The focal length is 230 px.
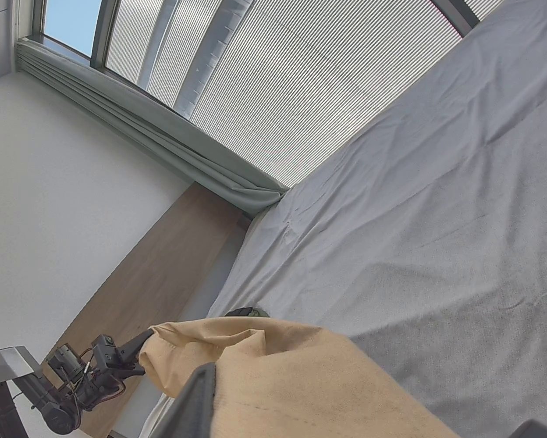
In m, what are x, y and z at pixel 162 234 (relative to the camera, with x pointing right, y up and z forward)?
(-0.588, -0.077, 1.117)

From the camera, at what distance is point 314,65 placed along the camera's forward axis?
101.6 centimetres

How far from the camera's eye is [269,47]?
100.0 centimetres

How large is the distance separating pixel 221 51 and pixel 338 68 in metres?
0.585

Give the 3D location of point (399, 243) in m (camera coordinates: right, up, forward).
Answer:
(0.240, -0.041, 0.417)

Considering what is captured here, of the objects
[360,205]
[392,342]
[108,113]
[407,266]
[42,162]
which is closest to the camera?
[392,342]

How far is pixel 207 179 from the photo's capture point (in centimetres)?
134.6

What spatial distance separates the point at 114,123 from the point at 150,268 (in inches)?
40.74

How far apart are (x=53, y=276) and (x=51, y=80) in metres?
1.558

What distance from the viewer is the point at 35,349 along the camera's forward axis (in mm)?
485

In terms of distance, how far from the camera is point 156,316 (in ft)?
2.896

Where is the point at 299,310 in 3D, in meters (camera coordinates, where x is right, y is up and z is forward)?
(0.067, -0.211, 0.515)

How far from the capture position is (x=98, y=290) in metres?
0.779

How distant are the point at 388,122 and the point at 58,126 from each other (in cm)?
188.4

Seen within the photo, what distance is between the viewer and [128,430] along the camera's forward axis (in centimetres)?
55.2

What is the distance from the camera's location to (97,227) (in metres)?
0.942

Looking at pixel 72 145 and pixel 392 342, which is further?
pixel 72 145

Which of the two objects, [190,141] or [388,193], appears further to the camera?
[190,141]

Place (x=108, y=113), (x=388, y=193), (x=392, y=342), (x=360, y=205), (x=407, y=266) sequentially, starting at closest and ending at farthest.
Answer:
(x=392, y=342)
(x=407, y=266)
(x=388, y=193)
(x=360, y=205)
(x=108, y=113)

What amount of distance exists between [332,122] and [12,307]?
1.743 metres

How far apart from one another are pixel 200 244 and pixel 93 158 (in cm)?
89.8

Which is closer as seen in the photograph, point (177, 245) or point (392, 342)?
point (392, 342)

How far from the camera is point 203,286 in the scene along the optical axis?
44.33 inches
